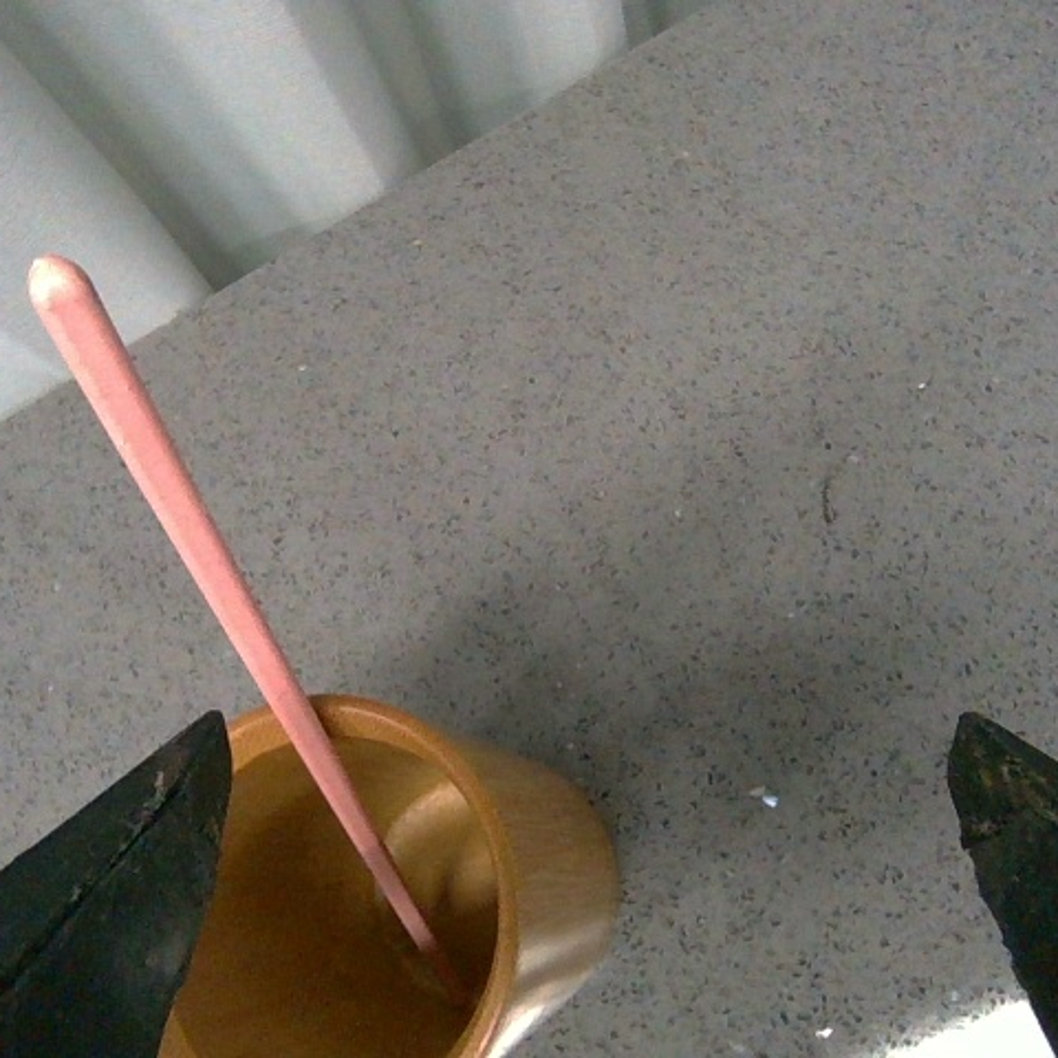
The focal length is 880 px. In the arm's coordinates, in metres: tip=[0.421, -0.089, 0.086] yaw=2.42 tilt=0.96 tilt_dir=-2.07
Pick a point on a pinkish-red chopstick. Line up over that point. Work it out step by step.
Pinkish-red chopstick: at (69, 307)
Going straight down, the gripper lands at: (703, 849)
Offset right in the picture ≈ -0.059 m
Offset up in the picture ≈ 0.052 m
Picture right, in the arm's axes = (cos(yaw), sin(yaw)) = (cos(2.42), sin(2.42)) = (-0.751, 0.661)
Picture up, in the arm's axes = (-sin(yaw), cos(yaw)) = (-0.661, -0.751)
Move = offset right * picture right + offset up * picture up = -0.059 * (-0.751, 0.661) + 0.052 * (-0.661, -0.751) = (0.010, -0.078) m
New position = tip + move = (0.421, -0.089) + (0.010, -0.078) = (0.431, -0.167) m
Distance to move = sqrt(0.010^2 + (-0.078)^2) = 0.079 m
Lined up to begin with (within 0.02 m)? 0.079 >= 0.02, so no
